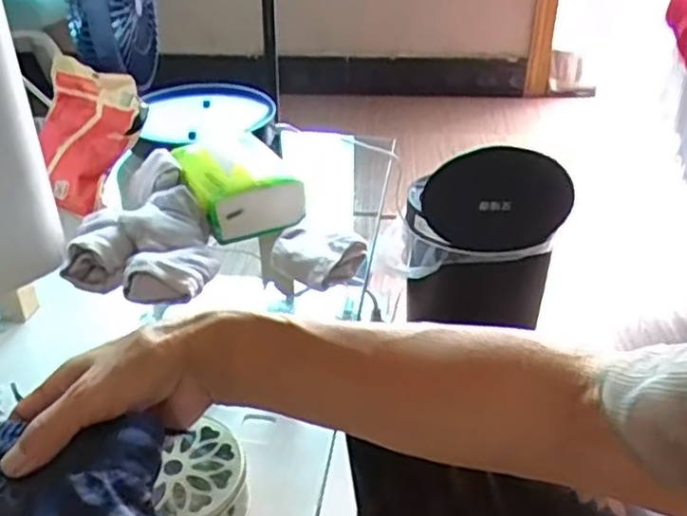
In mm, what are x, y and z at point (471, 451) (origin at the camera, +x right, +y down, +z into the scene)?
(73, 111, 403)

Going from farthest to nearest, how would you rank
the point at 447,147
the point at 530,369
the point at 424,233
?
the point at 447,147 → the point at 424,233 → the point at 530,369

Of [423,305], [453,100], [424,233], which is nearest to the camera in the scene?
[424,233]

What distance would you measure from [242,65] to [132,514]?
1.86m

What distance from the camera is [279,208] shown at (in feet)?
2.25

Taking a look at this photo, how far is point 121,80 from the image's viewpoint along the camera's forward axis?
2.461 ft

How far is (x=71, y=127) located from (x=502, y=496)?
2.003 feet

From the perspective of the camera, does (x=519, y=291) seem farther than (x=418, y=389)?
Yes

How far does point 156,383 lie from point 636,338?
108.5 centimetres

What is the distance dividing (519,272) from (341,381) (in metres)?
0.77

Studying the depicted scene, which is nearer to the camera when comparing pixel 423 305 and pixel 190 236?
pixel 190 236

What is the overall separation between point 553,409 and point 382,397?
0.308ft

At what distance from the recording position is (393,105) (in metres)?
2.31

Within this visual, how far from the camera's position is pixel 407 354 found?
39.5 centimetres

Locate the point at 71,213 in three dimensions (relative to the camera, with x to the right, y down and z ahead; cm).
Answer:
(-28.3, -4.6, 72.8)

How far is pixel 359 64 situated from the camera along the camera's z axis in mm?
2146

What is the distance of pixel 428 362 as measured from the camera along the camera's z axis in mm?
391

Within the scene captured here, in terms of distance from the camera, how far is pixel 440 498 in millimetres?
472

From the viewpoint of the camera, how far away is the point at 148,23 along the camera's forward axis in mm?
838

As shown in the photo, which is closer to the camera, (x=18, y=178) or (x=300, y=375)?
(x=300, y=375)

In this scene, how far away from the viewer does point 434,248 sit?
1080mm

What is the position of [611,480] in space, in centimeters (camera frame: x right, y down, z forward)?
(14.6, 12.1, 38.2)

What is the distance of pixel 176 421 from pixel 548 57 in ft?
7.32
